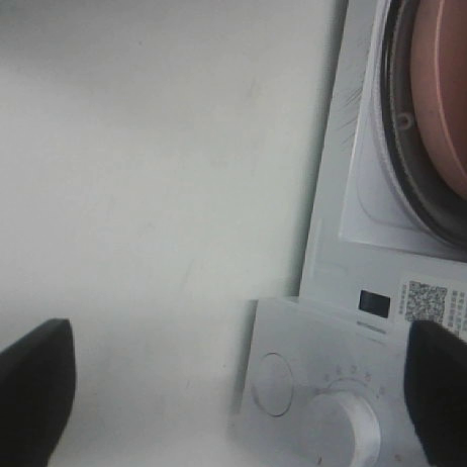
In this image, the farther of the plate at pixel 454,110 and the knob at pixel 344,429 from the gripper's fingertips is the plate.
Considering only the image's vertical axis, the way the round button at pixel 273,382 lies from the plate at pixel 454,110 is down.
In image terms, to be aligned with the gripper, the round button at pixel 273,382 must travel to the left.
